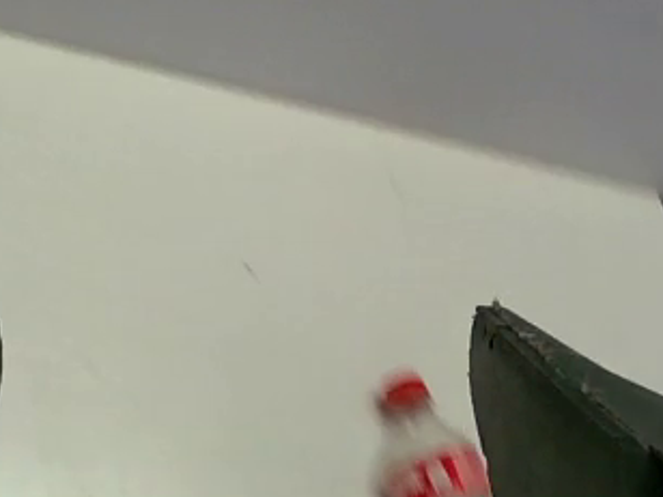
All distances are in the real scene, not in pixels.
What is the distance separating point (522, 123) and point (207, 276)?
34.5 centimetres

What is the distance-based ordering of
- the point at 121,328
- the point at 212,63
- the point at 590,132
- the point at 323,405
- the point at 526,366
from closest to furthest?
the point at 526,366 → the point at 121,328 → the point at 323,405 → the point at 212,63 → the point at 590,132

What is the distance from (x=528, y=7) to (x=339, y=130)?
17.8cm

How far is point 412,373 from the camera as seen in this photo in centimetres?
61.4

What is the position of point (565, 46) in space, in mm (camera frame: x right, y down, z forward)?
(186, -162, 688)

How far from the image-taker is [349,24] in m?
0.638

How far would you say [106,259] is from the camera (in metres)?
0.541

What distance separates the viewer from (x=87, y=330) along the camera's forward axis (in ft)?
1.667

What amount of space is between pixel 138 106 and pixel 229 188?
0.302ft

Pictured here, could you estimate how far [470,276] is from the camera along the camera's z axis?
69.7cm

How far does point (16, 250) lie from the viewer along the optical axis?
0.512 m

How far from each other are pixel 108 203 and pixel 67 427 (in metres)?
0.162

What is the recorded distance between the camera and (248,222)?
61.5cm

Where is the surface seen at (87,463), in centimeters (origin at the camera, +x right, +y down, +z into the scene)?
(-13.7, 12.1, 46.7)

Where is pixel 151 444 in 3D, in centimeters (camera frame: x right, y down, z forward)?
(-10.6, 11.4, 49.0)

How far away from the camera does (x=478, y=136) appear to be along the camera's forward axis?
774 mm

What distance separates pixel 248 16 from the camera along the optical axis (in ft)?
2.019

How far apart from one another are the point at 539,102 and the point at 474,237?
0.435 feet

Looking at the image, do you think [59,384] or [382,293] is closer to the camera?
[59,384]

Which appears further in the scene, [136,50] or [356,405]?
[136,50]

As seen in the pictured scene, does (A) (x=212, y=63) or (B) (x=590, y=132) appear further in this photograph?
(B) (x=590, y=132)

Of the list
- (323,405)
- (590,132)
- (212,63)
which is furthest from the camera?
(590,132)

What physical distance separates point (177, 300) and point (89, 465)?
12.7 centimetres
